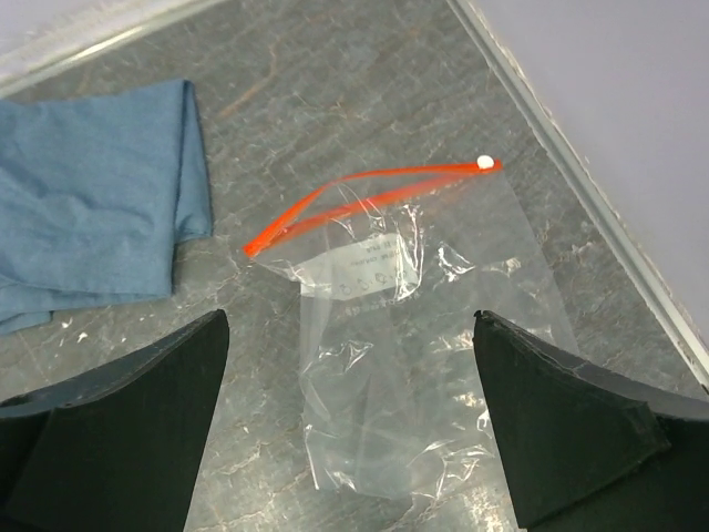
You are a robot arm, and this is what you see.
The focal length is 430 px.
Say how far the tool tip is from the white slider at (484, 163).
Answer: 320 millimetres.
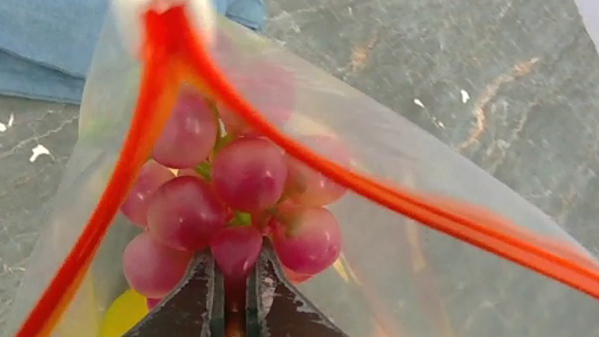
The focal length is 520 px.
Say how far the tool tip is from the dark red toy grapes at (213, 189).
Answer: 31 millimetres.
